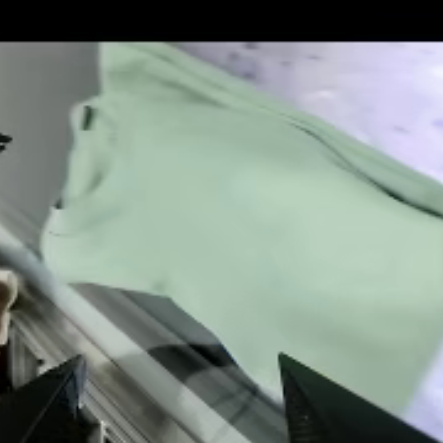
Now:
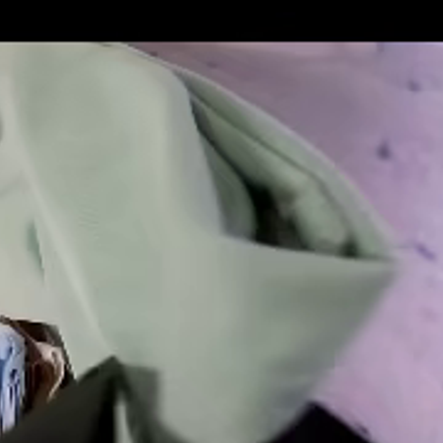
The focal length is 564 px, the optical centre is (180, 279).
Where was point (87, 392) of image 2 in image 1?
on the gripper
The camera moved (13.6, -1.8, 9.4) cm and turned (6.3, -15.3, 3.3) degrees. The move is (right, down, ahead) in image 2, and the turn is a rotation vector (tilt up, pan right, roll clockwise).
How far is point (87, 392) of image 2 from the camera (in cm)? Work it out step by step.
Match in image 1: it moves with the camera, so can't triangulate
Depth ≈ 16.0 cm
